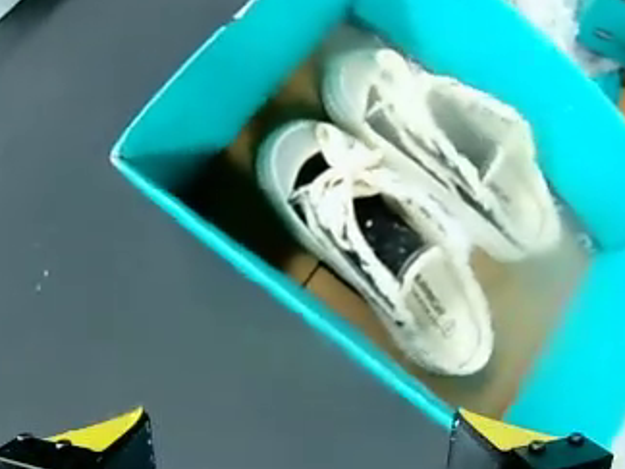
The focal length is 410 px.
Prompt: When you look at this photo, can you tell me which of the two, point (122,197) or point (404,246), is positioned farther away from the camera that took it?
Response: point (122,197)

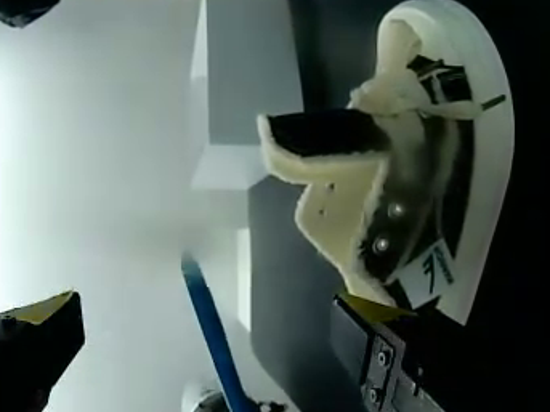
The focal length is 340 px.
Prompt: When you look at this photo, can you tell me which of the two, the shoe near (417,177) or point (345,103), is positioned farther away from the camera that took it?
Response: point (345,103)

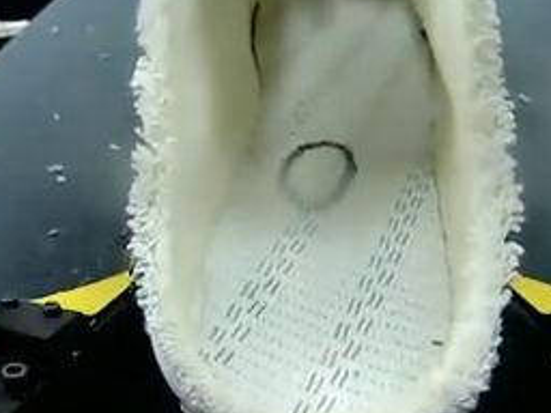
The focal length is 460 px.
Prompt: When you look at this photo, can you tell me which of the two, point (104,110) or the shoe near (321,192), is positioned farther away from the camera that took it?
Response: point (104,110)

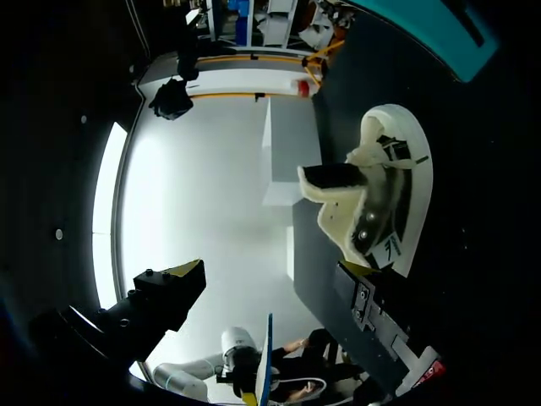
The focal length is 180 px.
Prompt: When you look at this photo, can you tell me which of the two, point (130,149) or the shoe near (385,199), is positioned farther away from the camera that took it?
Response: point (130,149)

